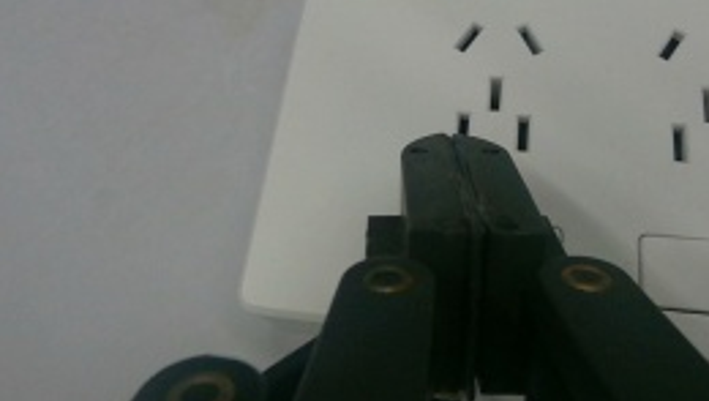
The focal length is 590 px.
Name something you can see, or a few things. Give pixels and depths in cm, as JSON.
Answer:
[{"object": "power strip", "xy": [664, 162], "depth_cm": 11.4}]

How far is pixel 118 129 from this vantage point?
0.172m

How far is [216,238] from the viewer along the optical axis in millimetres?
155

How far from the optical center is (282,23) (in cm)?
17.3

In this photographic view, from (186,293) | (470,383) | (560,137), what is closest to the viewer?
(470,383)

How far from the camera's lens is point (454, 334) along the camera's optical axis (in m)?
0.079

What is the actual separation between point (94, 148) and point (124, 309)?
0.157 ft

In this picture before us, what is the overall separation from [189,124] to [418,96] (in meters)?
0.071

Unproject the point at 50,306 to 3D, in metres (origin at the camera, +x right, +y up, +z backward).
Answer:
(-0.077, -0.027, -0.158)

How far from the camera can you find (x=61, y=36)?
187mm

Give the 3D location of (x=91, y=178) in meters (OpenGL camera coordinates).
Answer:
(-0.072, 0.006, -0.168)

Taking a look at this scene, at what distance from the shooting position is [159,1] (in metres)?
0.185

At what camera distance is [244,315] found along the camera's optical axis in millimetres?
147

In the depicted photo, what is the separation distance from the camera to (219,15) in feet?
0.586

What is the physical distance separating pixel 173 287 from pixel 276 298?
4.3 cm

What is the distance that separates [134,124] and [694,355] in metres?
0.153

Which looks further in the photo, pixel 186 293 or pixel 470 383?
pixel 186 293

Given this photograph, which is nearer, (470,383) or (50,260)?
(470,383)
